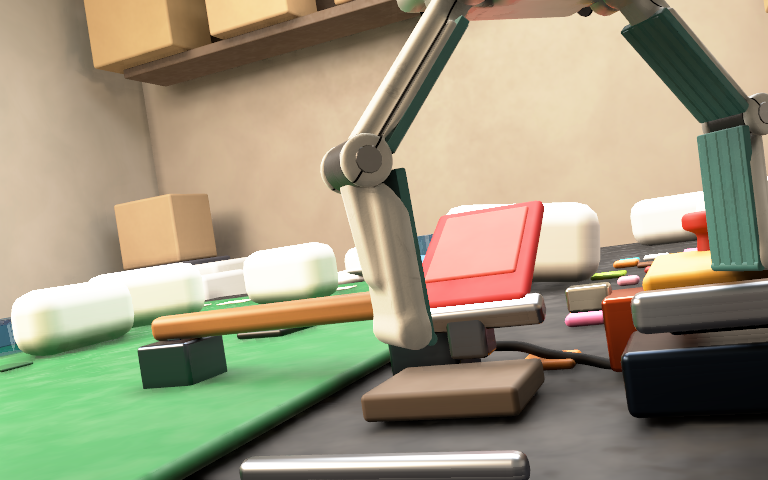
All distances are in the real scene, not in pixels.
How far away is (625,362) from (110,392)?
1.520ft

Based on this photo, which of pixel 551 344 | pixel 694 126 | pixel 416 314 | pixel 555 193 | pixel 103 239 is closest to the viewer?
pixel 416 314

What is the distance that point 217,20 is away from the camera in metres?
2.845

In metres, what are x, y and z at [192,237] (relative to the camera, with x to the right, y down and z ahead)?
(-0.795, -0.010, 3.023)

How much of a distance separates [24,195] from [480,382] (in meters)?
2.816

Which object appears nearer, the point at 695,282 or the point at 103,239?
the point at 695,282

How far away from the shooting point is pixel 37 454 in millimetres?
448

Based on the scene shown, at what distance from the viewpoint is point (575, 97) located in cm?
275.1

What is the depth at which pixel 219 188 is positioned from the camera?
3.406m

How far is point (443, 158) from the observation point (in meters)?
2.970

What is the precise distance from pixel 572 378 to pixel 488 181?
95.92 inches

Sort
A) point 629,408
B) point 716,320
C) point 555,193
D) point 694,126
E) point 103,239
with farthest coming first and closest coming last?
point 103,239, point 555,193, point 694,126, point 629,408, point 716,320

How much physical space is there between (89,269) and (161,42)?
0.995 m

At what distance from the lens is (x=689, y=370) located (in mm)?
362

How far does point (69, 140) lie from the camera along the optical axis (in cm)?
307.8

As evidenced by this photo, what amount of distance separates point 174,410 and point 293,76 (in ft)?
9.301

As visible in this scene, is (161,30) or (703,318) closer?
(703,318)

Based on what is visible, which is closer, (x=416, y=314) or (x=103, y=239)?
(x=416, y=314)

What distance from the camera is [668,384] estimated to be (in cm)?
36.6

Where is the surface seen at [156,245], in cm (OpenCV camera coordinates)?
(-92.7, 2.2, 296.9)

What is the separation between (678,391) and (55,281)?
293.6 centimetres

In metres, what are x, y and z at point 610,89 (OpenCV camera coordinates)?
(0.839, -0.558, 2.700)

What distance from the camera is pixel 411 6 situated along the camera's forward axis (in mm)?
272
